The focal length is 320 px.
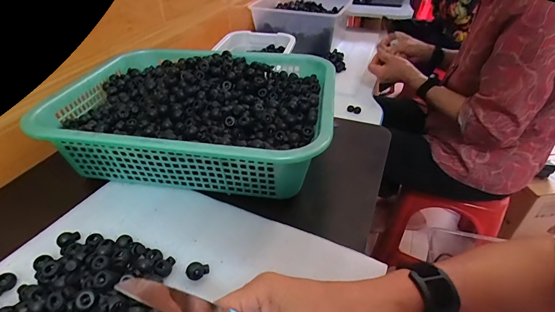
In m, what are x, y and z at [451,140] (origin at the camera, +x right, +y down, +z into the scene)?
(0.437, -0.039, 0.814)

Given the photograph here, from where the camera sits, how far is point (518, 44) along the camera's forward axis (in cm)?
62.1

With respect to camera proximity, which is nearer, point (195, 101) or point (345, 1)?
point (195, 101)

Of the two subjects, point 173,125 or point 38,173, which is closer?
point 173,125

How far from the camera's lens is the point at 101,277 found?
294 millimetres

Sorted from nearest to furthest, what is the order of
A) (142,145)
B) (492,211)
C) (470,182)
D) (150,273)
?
(150,273), (142,145), (470,182), (492,211)

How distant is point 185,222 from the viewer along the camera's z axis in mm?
392

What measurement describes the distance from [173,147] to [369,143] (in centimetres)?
30.4

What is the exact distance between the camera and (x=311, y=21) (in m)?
1.04

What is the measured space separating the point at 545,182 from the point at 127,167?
53.51 inches

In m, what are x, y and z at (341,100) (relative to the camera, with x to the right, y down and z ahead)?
(0.173, -0.149, 0.874)

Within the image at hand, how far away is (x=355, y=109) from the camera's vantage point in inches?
32.68

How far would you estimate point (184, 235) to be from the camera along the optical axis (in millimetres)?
375

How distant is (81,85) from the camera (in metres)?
0.50

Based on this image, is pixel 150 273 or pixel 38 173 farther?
pixel 38 173

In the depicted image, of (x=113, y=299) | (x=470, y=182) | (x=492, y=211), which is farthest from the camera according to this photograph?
(x=492, y=211)

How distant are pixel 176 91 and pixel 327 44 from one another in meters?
0.73

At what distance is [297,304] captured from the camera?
0.22 metres

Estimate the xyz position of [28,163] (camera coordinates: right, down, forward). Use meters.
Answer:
(-0.380, 0.011, 0.493)

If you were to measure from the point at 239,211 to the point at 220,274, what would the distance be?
88 millimetres

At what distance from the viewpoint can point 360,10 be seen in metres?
1.80

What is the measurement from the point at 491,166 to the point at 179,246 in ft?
2.42

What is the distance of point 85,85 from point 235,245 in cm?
36.2
